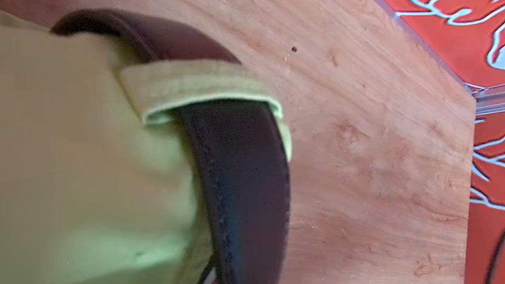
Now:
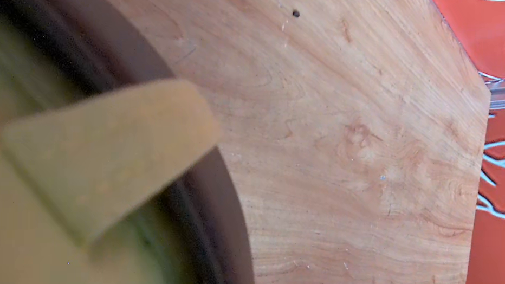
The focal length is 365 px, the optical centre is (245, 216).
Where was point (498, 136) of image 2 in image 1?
[488, 137]
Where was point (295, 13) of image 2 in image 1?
[293, 49]
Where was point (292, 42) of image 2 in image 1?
[293, 68]
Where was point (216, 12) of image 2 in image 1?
[241, 53]
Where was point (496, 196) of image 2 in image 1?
[490, 189]
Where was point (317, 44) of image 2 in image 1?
[311, 69]
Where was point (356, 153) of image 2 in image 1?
[347, 145]
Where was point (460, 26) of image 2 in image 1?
[438, 46]
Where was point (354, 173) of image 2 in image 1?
[346, 161]
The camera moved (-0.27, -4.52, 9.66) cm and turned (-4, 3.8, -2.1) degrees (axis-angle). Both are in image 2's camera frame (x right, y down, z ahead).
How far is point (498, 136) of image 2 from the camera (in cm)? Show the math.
Same point in image 1: (488, 137)
Lens distortion: small, but non-square pixels can throw off triangulation
Estimated depth ≈ 59.2 cm
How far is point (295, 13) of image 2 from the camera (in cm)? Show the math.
Same point in image 1: (293, 49)
Lens distortion: small, but non-square pixels can throw off triangulation
Estimated depth ≈ 22.2 cm
